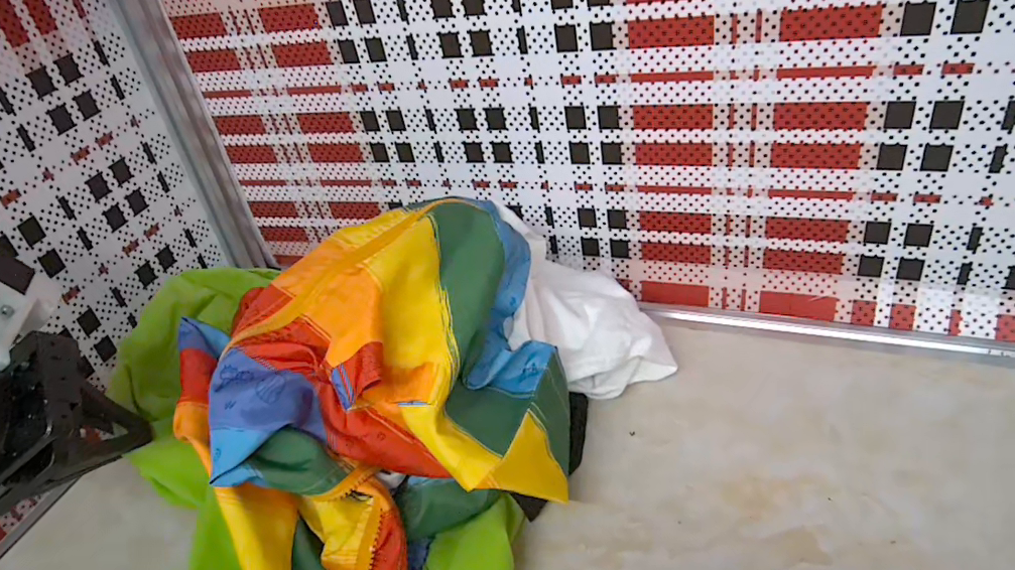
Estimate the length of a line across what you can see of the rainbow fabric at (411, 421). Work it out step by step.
True span ~ 23.1 cm
Edges: (217, 501), (558, 362)
Span in pixels = sqrt((558 - 217)**2 + (501 - 362)**2) = 368 px
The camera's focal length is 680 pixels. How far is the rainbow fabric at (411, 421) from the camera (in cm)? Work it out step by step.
Depth = focal length * true span / span in pixels = 680 * 23.1 / 368 = 42.7 cm
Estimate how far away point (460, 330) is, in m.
0.438
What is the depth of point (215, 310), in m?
0.562
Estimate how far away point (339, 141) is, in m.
0.725
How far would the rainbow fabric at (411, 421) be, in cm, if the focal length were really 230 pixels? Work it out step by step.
Depth = focal length * true span / span in pixels = 230 * 23.1 / 368 = 14.4 cm
